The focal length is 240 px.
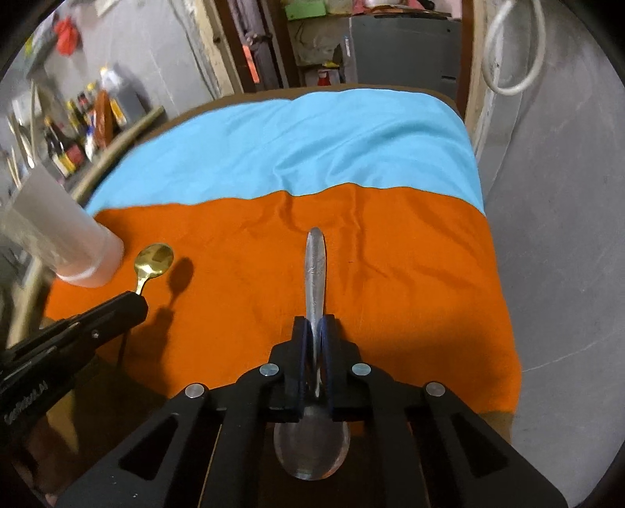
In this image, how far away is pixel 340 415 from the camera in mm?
67

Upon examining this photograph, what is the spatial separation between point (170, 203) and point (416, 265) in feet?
0.72

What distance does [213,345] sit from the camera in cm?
12.2

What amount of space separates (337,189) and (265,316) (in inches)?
4.00

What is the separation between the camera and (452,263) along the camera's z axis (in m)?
0.13

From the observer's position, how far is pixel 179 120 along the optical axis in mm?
280

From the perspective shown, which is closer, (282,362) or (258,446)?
(258,446)

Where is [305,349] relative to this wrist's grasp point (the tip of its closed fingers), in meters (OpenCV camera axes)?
(-0.003, 0.000, -0.035)

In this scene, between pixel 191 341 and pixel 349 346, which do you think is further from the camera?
pixel 191 341

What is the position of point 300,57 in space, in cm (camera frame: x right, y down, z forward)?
(-6.5, -147.1, 127.0)

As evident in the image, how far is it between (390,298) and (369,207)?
6.6cm

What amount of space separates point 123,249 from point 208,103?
0.892 feet

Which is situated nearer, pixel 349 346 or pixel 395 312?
pixel 349 346

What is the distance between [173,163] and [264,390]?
25.9 cm

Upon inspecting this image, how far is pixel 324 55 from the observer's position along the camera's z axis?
48.28 inches

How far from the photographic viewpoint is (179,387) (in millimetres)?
109

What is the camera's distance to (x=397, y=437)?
1.91 inches

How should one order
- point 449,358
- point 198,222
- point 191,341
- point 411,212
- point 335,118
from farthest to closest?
point 335,118, point 198,222, point 411,212, point 191,341, point 449,358

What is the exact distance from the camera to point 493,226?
0.66 metres

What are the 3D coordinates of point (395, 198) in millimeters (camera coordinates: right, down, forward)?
(60, -44, 157)

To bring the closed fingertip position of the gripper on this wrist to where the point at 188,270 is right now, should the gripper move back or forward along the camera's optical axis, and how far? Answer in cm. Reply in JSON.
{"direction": "forward", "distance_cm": 2.4}

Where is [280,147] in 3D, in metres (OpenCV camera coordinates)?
(-0.027, -0.103, 0.200)

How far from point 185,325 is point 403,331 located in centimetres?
12.6

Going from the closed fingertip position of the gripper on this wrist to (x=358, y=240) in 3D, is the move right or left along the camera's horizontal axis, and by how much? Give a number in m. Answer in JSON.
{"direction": "right", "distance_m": 0.028}

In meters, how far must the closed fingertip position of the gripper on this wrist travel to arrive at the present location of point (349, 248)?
0.05

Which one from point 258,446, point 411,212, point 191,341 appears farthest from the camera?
point 411,212

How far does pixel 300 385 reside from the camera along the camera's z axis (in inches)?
2.92
